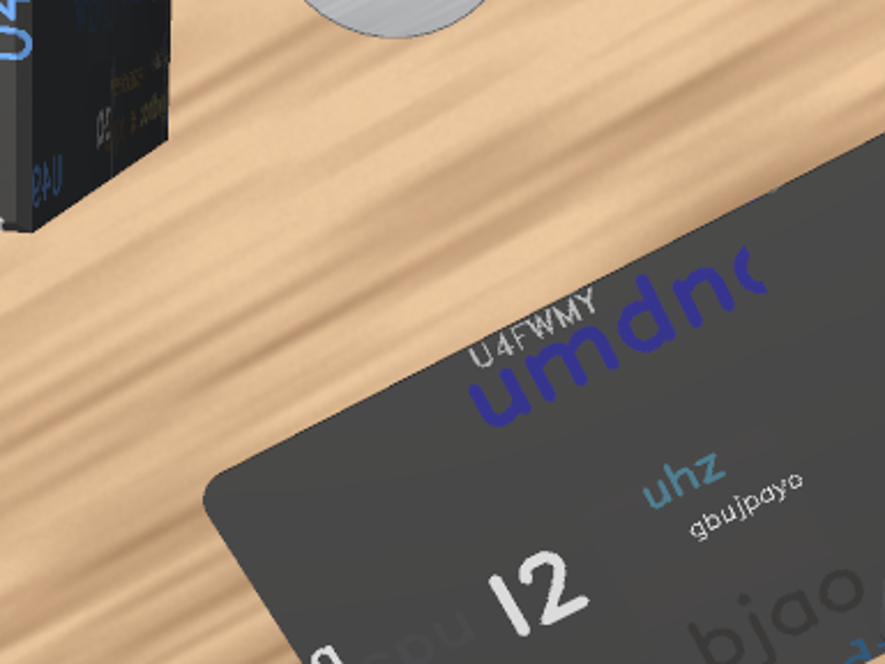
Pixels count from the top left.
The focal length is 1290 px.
vertical aim offset for pixel [551, 139], gripper frame: up 4 cm
the card at [664, 494] horizontal side vs hand: right
lateral correction for pixel [551, 139]: right 2 cm
